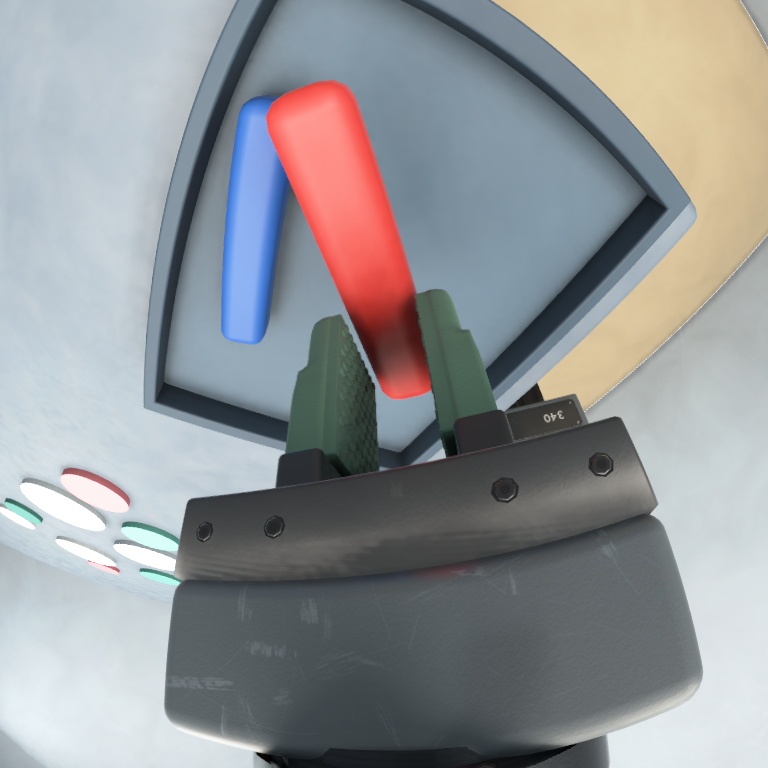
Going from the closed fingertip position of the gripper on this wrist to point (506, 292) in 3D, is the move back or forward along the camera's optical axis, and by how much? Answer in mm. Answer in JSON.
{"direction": "forward", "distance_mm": 79}

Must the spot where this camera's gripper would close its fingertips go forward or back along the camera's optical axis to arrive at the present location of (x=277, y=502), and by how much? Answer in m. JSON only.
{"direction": "back", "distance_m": 0.060}

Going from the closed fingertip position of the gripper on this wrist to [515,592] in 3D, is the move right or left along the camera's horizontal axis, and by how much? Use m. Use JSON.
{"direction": "right", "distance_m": 0.016}

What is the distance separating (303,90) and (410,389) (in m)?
0.109

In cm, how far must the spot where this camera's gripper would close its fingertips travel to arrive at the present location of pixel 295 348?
12.0

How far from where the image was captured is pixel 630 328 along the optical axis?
136.7 cm

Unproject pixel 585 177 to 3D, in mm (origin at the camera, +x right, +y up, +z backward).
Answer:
(103, 105, -155)

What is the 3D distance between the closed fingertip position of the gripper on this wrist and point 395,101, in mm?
108

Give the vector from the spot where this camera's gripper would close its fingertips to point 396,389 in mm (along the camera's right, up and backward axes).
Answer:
(2, -16, -16)

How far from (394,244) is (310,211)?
0.026 m

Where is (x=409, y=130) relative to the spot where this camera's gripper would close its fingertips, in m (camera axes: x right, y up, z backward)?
(0.008, 0.099, -0.011)

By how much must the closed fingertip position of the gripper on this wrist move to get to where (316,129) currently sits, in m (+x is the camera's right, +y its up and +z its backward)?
(-0.019, 0.048, 0.055)

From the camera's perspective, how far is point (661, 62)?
595 mm

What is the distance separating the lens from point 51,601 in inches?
60.48

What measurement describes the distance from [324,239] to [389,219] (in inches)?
0.75

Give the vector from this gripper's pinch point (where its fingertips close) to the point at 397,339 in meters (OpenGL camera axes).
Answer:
(0.002, 0.002, 0.003)

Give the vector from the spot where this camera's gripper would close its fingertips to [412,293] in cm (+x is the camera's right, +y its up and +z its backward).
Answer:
(0.6, 1.6, 1.1)

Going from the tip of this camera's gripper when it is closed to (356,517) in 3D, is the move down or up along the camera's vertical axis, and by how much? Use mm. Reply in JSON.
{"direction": "down", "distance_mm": 37}

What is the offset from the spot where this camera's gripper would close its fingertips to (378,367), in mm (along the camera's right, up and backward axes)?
(-5, -7, -8)

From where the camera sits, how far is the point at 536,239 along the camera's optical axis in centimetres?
18.3
